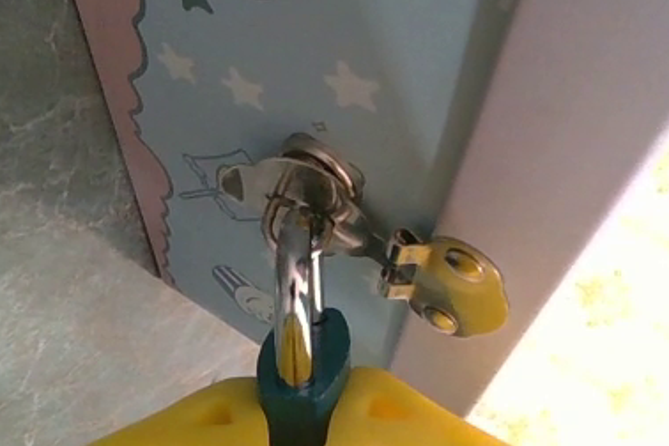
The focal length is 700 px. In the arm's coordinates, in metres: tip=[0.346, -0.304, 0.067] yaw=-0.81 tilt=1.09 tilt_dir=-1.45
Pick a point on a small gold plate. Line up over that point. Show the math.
Small gold plate: at (446, 284)
Spot straight below the gripper: (7, 223)
Gap right in the picture ≈ 0.019 m
Gap up in the picture ≈ 0.021 m (measured parallel to the ground, though from here the point appears below the landing spot)
Picture right, in the arm's axes = (cos(yaw), sin(yaw)) = (cos(-0.81), sin(-0.81)) = (0.689, -0.724)
Picture up, in the arm's axes = (-sin(yaw), cos(yaw)) = (0.724, 0.689)
Move = gap right · picture right + gap up · picture up = 0.019 · (0.689, -0.724) + 0.021 · (0.724, 0.689) = (0.028, 0.001) m
Goal = tip + move = (0.346, -0.304) + (0.028, 0.001) = (0.374, -0.303) m
Length of the move = √(0.028² + 0.001²) = 0.028 m
Lined up already (within 0.02 m)? 0.028 ≥ 0.02, so no
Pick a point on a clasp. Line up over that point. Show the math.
Clasp: at (322, 174)
Spot straight below the gripper: (7, 223)
Gap right in the picture ≈ 0.019 m
Gap up in the picture ≈ 0.029 m
Picture right, in the arm's axes = (cos(yaw), sin(yaw)) = (cos(-0.81), sin(-0.81)) = (0.689, -0.724)
Picture up, in the arm's axes = (-sin(yaw), cos(yaw)) = (0.724, 0.689)
Move = gap right · picture right + gap up · picture up = 0.019 · (0.689, -0.724) + 0.029 · (0.724, 0.689) = (0.034, 0.006) m
Goal = tip + move = (0.346, -0.304) + (0.034, 0.006) = (0.380, -0.298) m
Length of the move = √(0.034² + 0.006²) = 0.035 m
Lined up already (within 0.02 m)? 0.035 ≥ 0.02, so no
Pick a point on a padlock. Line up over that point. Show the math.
Padlock: at (322, 354)
Spot straight below the gripper: (7, 223)
Gap right in the picture ≈ 0.006 m
Gap up in the picture ≈ 0.015 m (measured parallel to the ground, though from here the point appears below the landing spot)
Picture right, in the arm's axes = (cos(yaw), sin(yaw)) = (cos(-0.81), sin(-0.81)) = (0.689, -0.724)
Picture up, in the arm's axes = (-sin(yaw), cos(yaw)) = (0.724, 0.689)
Move = gap right · picture right + gap up · picture up = 0.006 · (0.689, -0.724) + 0.015 · (0.724, 0.689) = (0.015, 0.006) m
Goal = tip + move = (0.346, -0.304) + (0.015, 0.006) = (0.361, -0.298) m
Length of the move = √(0.015² + 0.006²) = 0.016 m
Lined up already (within 0.02 m)? 0.016 < 0.02, so yes
